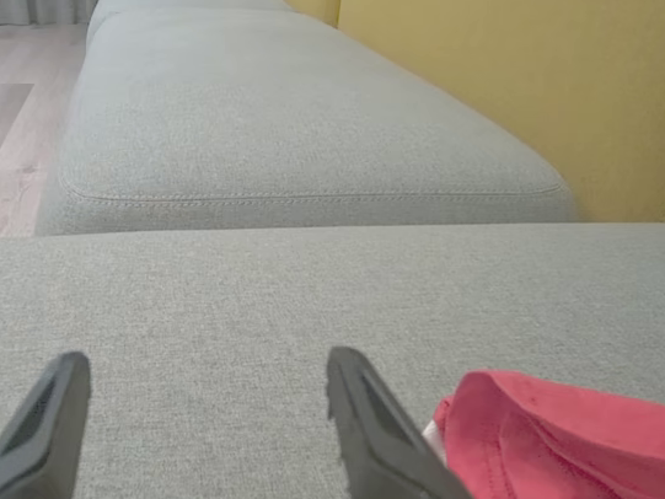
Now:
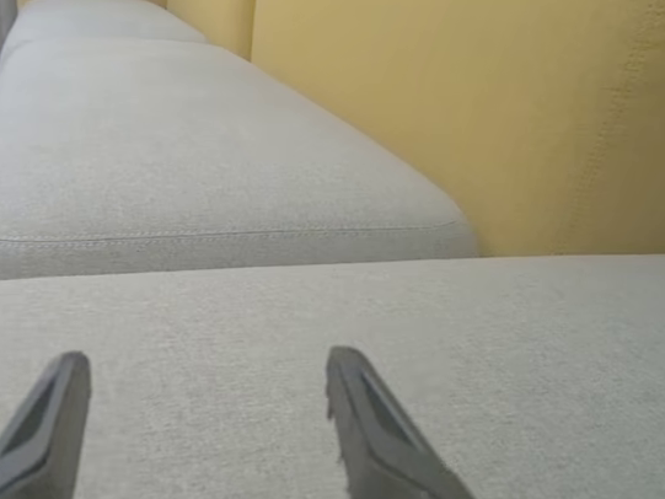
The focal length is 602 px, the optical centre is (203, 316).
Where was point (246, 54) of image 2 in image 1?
[333, 21]
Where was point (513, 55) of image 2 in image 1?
[626, 15]
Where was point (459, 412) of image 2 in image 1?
[566, 361]
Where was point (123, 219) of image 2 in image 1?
[218, 180]
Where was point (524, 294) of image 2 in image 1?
[633, 255]
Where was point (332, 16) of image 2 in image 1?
out of view
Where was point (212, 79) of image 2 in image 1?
[300, 46]
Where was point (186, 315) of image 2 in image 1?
[288, 264]
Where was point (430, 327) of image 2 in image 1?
[535, 282]
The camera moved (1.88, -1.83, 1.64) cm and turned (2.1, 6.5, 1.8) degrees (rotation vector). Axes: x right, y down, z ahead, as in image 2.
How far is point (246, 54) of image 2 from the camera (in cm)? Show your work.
Match in image 1: (333, 21)
Lens distortion: small
With the camera's turn undone = (333, 21) rotated by (-2.1, -6.5, -1.8) degrees = (253, 50)
Disparity in x = 253 - 246 = 7 px, too small to triangulate
Depth: about 157.1 cm
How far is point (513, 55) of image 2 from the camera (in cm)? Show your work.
Match in image 1: (626, 15)
Lens distortion: too large to triangulate
Depth: about 64.1 cm
